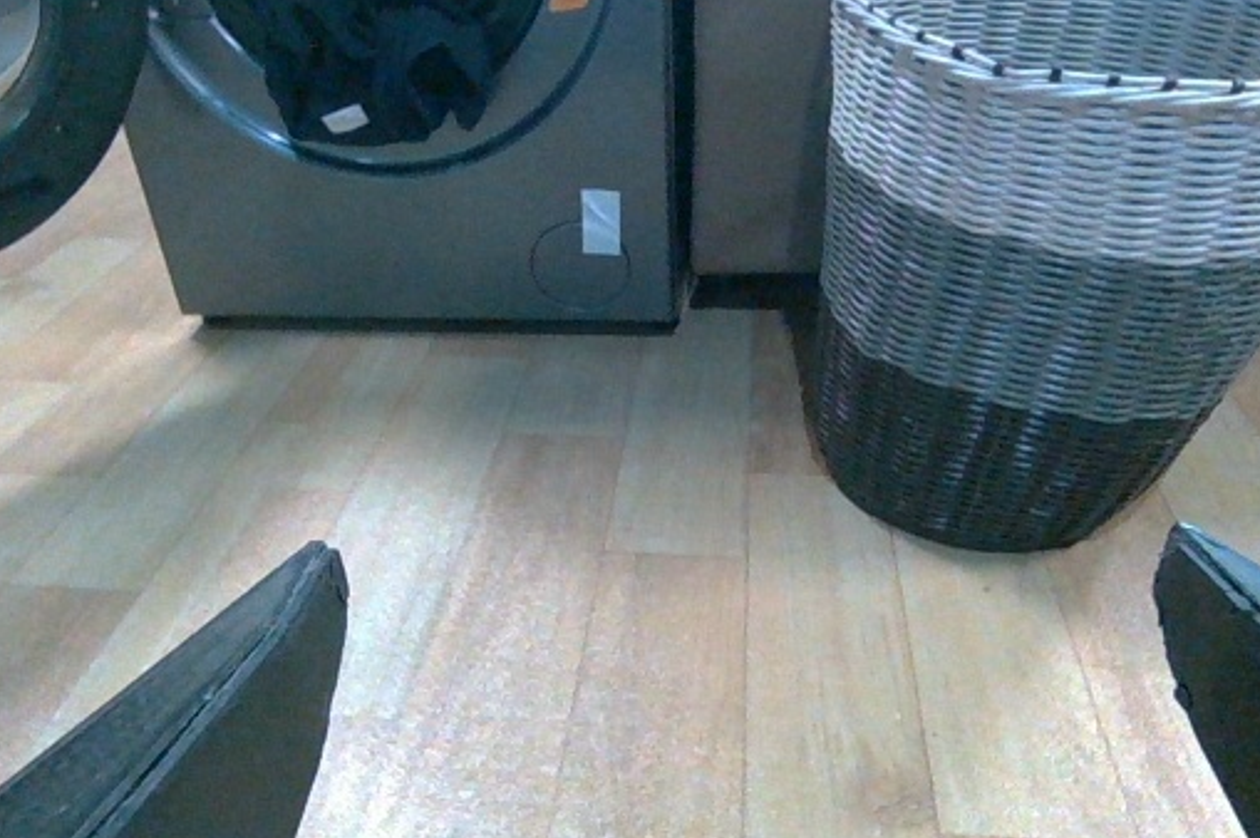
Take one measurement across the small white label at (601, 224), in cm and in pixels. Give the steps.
Actual span ≈ 7.6 cm
Edge pixels: (601, 189), (601, 254)
Span in pixels = 254 − 189 = 65 px
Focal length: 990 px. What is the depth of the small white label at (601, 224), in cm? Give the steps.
Distance = focal length × actual span / span in pixels = 990 × 7.6 / 65 = 115.8 cm
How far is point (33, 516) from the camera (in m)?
0.954
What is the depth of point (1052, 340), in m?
0.738
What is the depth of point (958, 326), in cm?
77.1
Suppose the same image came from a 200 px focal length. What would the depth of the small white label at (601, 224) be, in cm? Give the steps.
Distance = focal length × actual span / span in pixels = 200 × 7.6 / 65 = 23.4 cm
